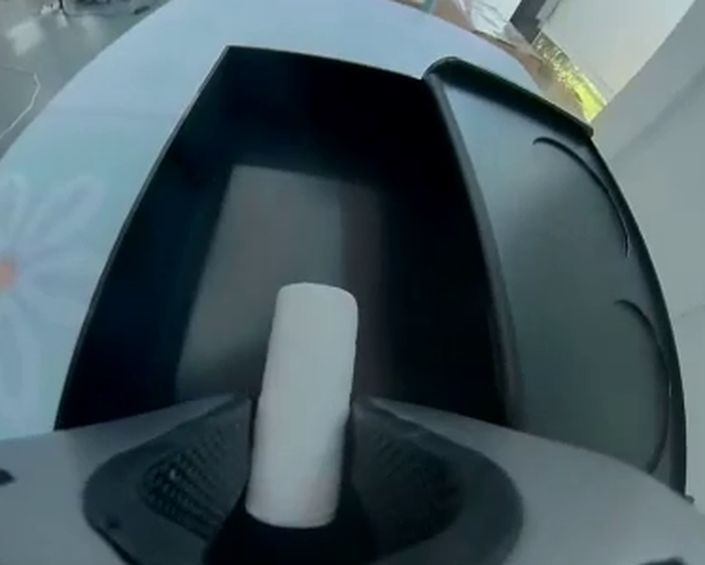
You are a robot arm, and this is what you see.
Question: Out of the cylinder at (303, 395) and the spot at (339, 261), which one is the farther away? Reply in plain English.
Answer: When the cylinder at (303, 395) and the spot at (339, 261) are compared by camera distance, the farther is the spot at (339, 261).

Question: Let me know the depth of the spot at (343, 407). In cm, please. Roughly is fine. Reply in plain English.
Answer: Along the camera's viewing axis, the spot at (343, 407) is 10 cm out.

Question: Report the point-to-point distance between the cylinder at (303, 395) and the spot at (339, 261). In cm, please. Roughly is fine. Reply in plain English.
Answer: The real-world distance between the cylinder at (303, 395) and the spot at (339, 261) is approximately 8 cm.

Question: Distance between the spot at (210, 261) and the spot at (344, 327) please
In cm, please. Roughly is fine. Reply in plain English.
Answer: The distance of the spot at (210, 261) from the spot at (344, 327) is about 8 cm.

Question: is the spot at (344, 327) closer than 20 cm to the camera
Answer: yes

